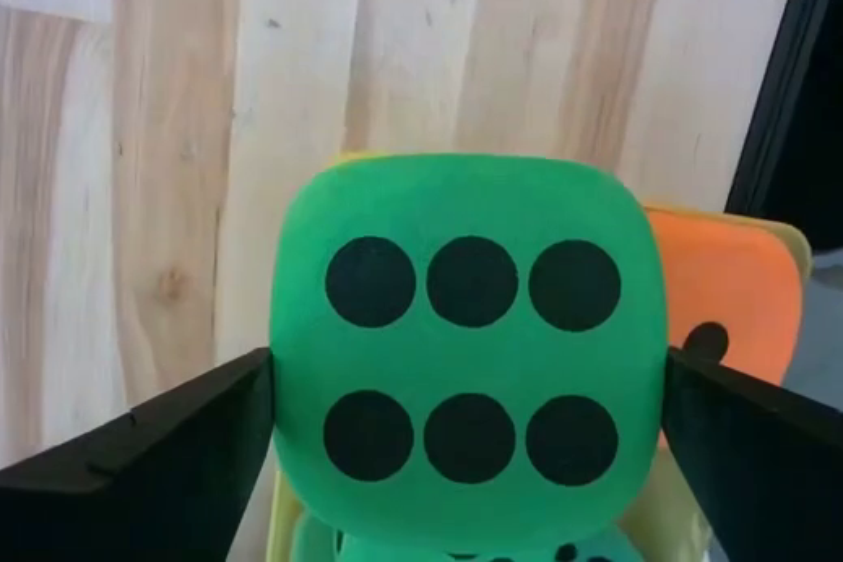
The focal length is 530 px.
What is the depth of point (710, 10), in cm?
22.7
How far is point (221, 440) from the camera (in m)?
0.081
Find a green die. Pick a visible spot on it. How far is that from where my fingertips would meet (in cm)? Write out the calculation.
Where the fingertips would meet: pixel (469, 366), depth: about 11.0 cm
Green die: pixel (468, 291), depth: about 9.5 cm
Forward = object depth - fingertip depth = 9.5 - 11.0 = -1.5 cm
Right of the fingertips: about -0.1 cm
Down from the fingertips: about -1.6 cm
Total distance = sqrt(forward^2 + right^2 + down^2) = sqrt((-1.5)^2 + (-0.1)^2 + (-1.6)^2) = 2.2 cm
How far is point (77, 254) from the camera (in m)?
0.210
